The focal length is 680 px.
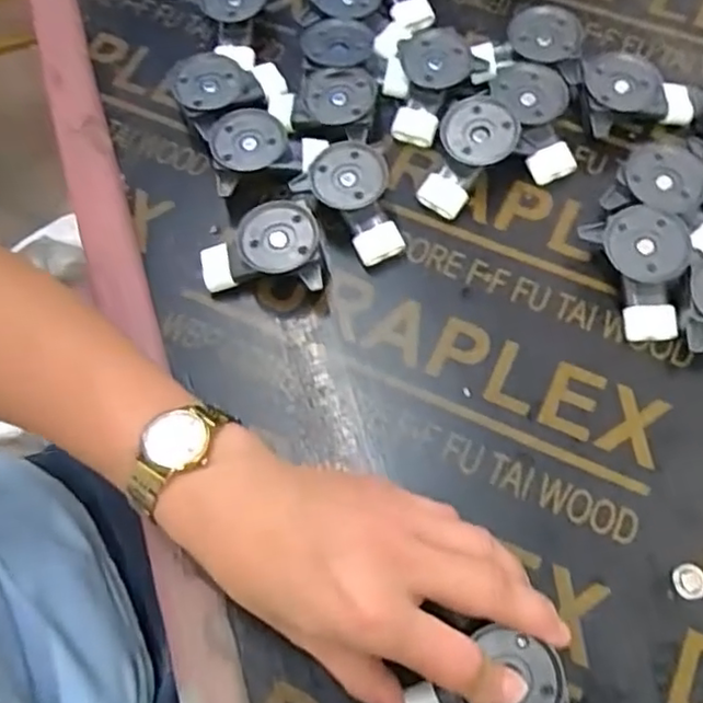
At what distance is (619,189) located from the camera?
0.373 metres

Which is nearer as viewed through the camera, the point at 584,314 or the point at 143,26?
the point at 584,314

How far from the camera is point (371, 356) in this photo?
1.202 ft

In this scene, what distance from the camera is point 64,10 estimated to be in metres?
0.472

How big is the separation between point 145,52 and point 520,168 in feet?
0.844

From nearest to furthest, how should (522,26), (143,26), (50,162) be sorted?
(522,26)
(143,26)
(50,162)

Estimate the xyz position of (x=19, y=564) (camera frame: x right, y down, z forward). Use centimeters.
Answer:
(-19.0, 12.2, 39.8)

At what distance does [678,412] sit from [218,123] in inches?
11.74

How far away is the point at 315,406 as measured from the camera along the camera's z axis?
35.7 centimetres

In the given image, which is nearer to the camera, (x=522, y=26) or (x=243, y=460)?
(x=243, y=460)

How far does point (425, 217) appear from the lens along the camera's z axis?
39.5 cm

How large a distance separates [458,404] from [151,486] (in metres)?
0.156

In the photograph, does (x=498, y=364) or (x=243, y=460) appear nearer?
(x=243, y=460)

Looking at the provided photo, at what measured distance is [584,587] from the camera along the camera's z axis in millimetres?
317

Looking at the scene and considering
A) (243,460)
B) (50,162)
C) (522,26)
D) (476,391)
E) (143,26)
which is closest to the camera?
(243,460)

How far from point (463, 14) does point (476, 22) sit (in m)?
0.010

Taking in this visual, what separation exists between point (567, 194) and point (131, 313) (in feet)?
0.843

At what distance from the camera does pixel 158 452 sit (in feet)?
0.931

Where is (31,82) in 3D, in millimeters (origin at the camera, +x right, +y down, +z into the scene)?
(-547, -460, 1175)

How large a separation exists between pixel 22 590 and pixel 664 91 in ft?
1.526

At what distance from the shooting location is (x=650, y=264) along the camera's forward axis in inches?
13.80

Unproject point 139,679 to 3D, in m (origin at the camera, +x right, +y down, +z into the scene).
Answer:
(-0.130, 0.201, 0.426)

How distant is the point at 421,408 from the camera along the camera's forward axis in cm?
35.3
